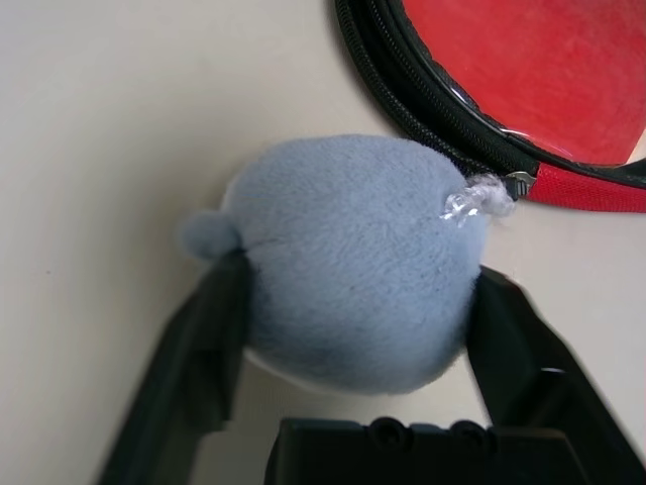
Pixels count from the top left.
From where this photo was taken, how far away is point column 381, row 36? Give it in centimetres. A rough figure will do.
16 centimetres.
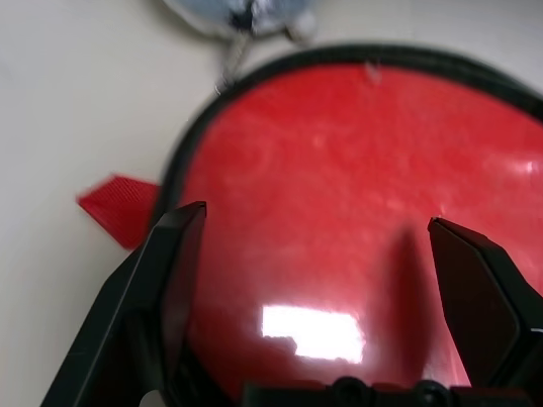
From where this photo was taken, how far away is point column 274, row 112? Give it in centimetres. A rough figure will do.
15 centimetres.
